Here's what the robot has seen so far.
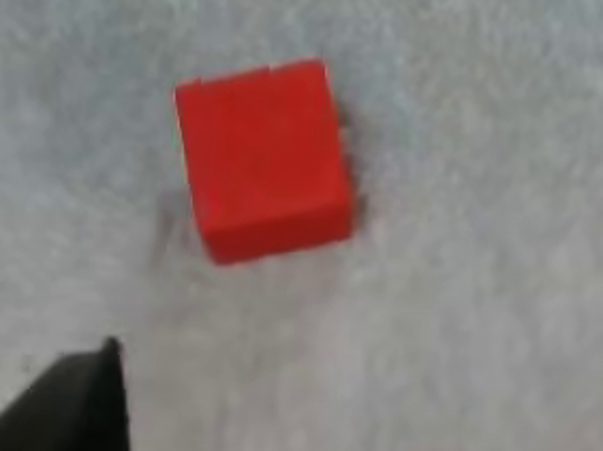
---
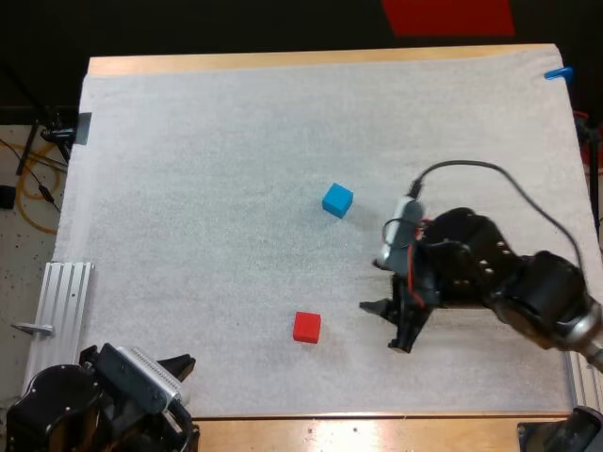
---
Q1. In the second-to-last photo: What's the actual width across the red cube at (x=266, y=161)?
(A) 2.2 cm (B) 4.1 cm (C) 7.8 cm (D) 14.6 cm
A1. (B)

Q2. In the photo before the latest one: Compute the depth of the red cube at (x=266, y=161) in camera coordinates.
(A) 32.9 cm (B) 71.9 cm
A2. (A)

